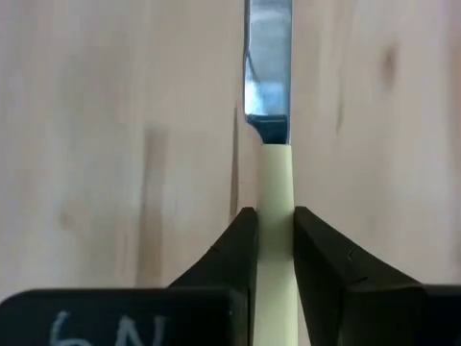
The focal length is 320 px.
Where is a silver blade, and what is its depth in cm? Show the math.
Location: (267, 58)
Endpoints: (244, 71), (290, 72)
Span in the image = sqrt((290 - 244)**2 + (72 - 71)**2) = 46 px
Real span ~ 1.5 cm
Depth = focal length * real span / span in the image = 320 * 1.5 / 46 = 10.4 cm
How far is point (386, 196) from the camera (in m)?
0.16
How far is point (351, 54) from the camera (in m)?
0.17
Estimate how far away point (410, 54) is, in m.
0.17
